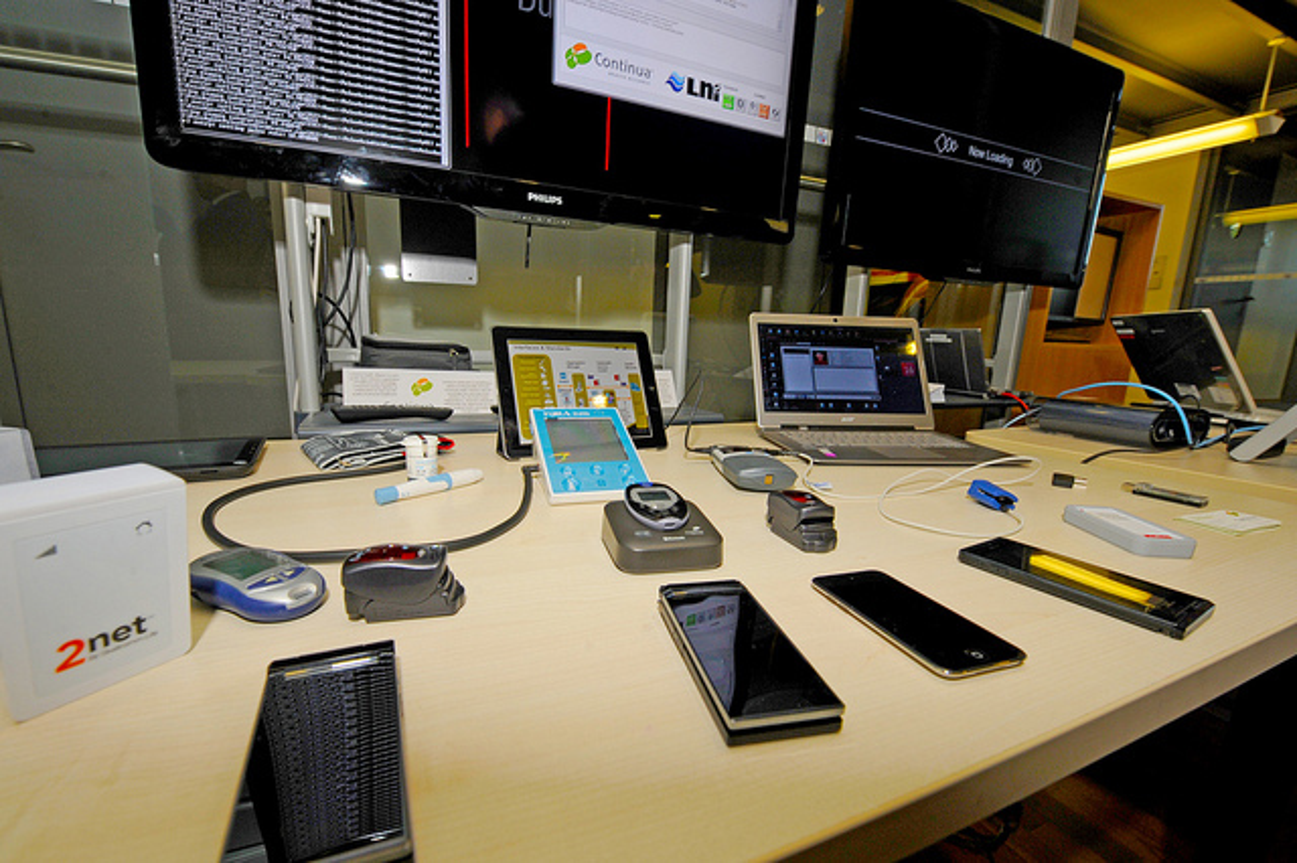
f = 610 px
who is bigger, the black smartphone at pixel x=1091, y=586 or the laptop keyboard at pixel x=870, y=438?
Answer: Larger one: the laptop keyboard.
